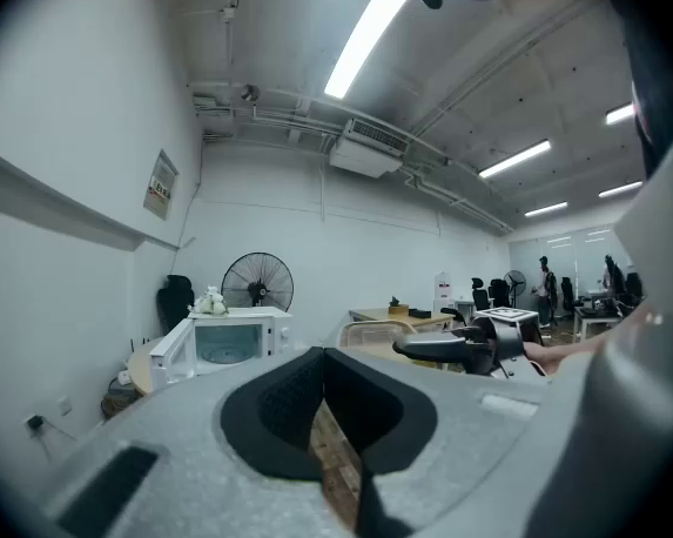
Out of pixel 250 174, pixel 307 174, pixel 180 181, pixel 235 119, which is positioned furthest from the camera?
pixel 307 174

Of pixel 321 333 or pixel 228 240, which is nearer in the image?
pixel 228 240

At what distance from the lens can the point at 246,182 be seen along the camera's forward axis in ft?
6.833

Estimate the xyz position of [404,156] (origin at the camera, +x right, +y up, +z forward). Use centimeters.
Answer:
(114.0, 181.8, 252.9)

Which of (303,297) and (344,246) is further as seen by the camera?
(344,246)

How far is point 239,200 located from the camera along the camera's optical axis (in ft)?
6.687

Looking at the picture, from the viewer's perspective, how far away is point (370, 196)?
2.929m

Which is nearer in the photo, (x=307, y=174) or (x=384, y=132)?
(x=384, y=132)

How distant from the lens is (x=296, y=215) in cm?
236.1

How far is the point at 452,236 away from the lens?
3.926 meters

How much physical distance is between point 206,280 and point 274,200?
53.95 inches

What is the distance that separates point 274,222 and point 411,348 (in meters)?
2.344

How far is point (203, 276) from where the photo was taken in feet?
5.879

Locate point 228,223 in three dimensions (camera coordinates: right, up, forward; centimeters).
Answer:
(-136.1, 57.2, 196.7)

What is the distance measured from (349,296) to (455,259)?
302.3 cm

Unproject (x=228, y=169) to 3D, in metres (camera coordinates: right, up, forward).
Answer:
(-1.466, 1.368, 1.975)

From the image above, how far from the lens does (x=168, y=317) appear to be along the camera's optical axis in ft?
4.129

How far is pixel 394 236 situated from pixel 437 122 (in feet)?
6.290

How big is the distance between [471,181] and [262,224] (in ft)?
14.324

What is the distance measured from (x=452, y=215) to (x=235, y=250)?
4836 millimetres

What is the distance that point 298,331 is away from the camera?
2.263 meters

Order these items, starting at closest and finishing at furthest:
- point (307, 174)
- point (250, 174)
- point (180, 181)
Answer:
point (180, 181), point (250, 174), point (307, 174)

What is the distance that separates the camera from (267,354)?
72.9cm
